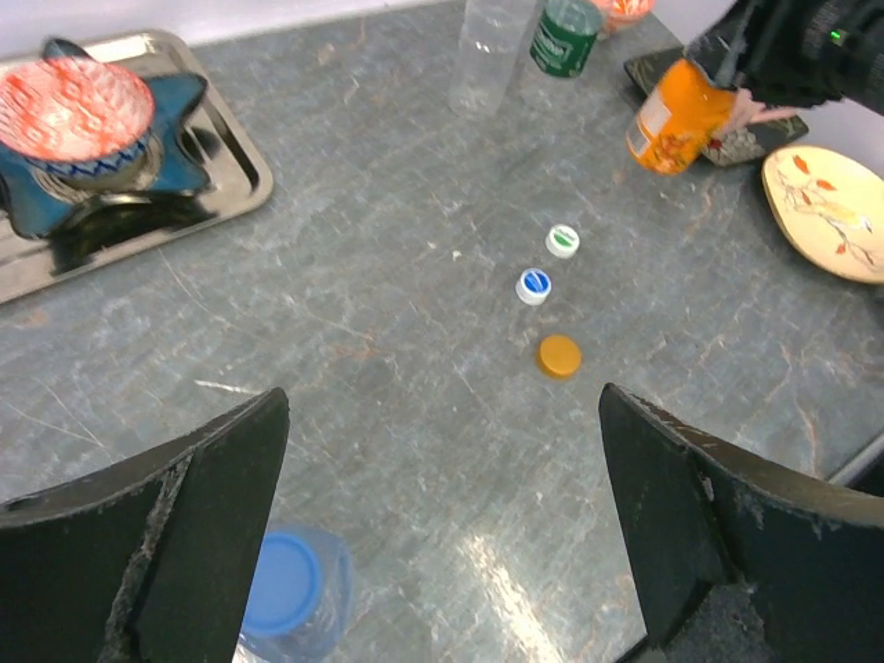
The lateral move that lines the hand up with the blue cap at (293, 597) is 5.2 cm to the left.
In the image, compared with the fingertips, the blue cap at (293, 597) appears lower.
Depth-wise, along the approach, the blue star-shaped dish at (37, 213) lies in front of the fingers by 25.8 cm.
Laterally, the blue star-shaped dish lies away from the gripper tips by 31.9 cm to the left.
